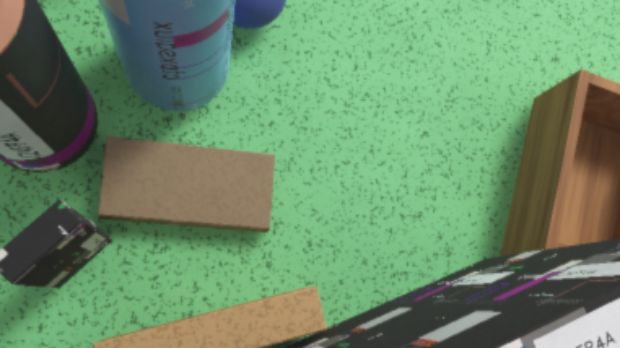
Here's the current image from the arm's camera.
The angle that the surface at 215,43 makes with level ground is 90 degrees.
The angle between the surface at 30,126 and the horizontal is 90 degrees.
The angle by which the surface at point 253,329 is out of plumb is 90 degrees.
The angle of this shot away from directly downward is 15 degrees.
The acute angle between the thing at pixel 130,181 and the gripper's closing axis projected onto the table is 1 degree.
